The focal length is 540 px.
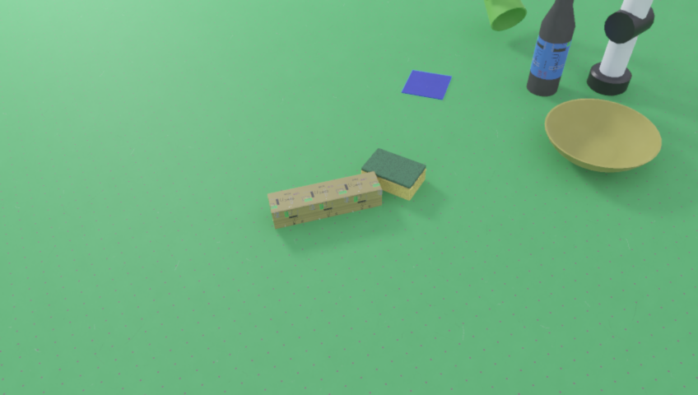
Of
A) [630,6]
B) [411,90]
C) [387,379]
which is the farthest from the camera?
[411,90]

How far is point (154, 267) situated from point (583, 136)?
29.97 inches

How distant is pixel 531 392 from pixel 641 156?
0.476 metres

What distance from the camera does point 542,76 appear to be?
1.032 metres

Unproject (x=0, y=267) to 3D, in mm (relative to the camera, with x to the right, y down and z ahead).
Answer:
(-527, 105, 814)

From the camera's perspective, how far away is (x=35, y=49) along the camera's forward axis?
1.263m

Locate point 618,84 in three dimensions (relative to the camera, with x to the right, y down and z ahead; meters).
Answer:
(0.517, -0.217, 1.031)

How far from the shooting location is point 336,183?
0.858 meters

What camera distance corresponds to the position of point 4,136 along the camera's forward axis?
3.404 feet

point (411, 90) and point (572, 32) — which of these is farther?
point (411, 90)

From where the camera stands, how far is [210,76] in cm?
115.5

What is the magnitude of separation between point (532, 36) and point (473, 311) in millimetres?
756

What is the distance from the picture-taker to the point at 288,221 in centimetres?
84.1

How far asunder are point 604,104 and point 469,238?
1.282 feet

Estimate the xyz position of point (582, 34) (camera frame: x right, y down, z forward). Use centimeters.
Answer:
(52.9, -37.0, 121.9)

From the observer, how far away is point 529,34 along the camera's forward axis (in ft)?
4.029

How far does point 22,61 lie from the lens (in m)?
1.229

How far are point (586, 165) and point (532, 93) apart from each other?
0.834ft

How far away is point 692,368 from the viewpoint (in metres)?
0.662

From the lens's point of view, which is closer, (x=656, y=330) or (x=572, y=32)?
(x=656, y=330)

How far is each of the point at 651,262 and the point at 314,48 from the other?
80.6 centimetres

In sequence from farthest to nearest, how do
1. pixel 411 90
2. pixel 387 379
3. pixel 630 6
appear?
pixel 411 90 → pixel 630 6 → pixel 387 379
